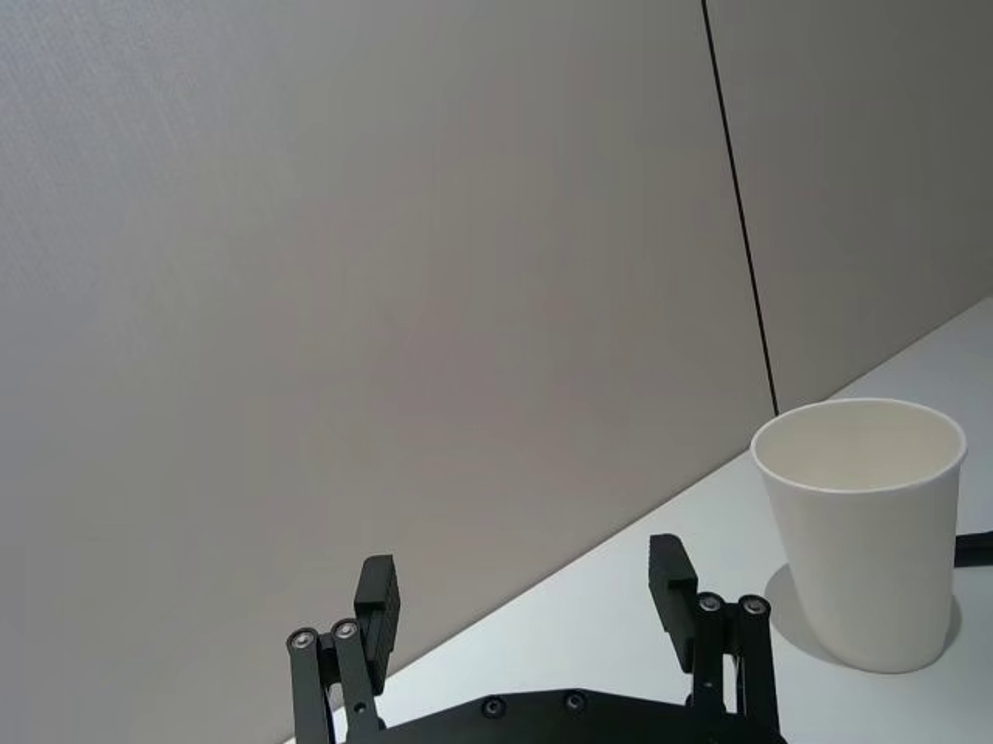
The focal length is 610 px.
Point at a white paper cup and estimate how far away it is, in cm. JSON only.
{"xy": [861, 529], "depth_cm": 25.1}
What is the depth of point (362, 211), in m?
0.345
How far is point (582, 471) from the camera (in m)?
0.439
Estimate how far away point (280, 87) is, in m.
0.317
